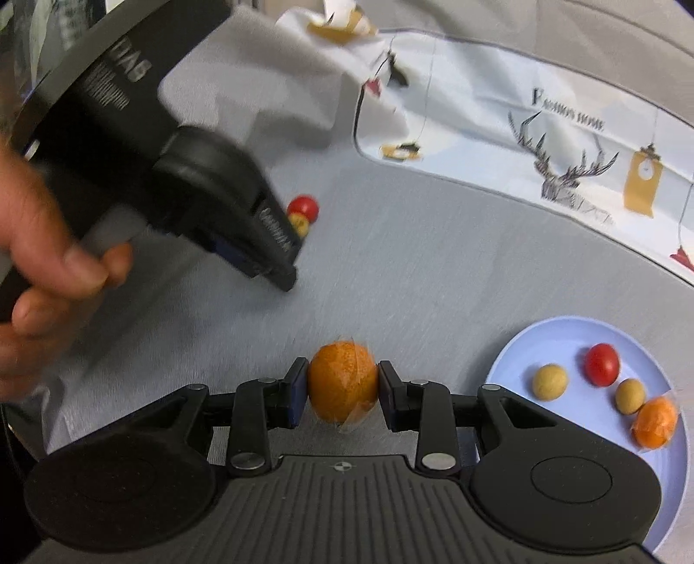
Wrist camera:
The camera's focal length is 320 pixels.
Seen from the camera, the blue plate @ <516, 347> lies further off than the orange @ <343, 382> by about 8.1 centimeters.
Between the spot at pixel <176, 80> and the red tomato @ <602, 363>, the one closer to the camera is the red tomato @ <602, 363>.
From where the picture was taken, the spot at pixel <483, 349> is about 22.4 centimeters away.
In camera coordinates, the spot at pixel <88, 419> has a depth of 17.8 centimeters.
For the spot at pixel <319, 21> versus the spot at pixel <579, 375>, the deeper object is the spot at pixel <319, 21>.
Taking depth into account, the red tomato @ <602, 363> and the blue plate @ <516, 347> are 7.8 centimeters apart.
Of the spot at pixel <370, 50> and the spot at pixel <334, 237>, the one farther from the camera is the spot at pixel <370, 50>.
